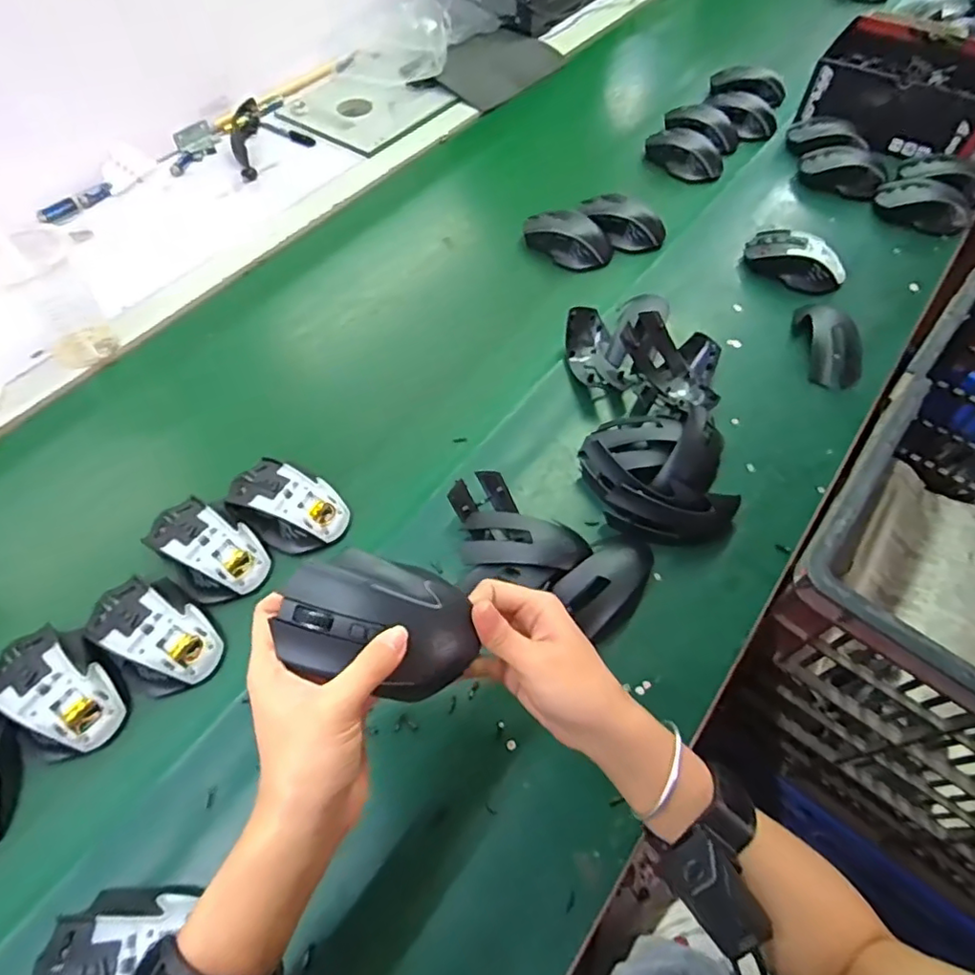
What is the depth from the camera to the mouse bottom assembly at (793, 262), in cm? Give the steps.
Edge pixels: (748, 241), (843, 283)
Physical span parallel to the image plane ≈ 12.5 cm
Apparent span = sqrt((843 - 748)^2 + (283 - 241)^2) = 104 px
Focal length ≈ 590 px
Depth = focal length * physical span / apparent span = 590 * 12.5 / 104 = 70.9 cm
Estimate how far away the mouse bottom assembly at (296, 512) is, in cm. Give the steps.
Edge pixels: (247, 470), (331, 545)
Physical span parallel to the image plane ≈ 10.3 cm
Apparent span = sqrt((331 - 247)^2 + (545 - 470)^2) = 113 px
Depth = focal length * physical span / apparent span = 590 * 10.3 / 113 = 53.8 cm
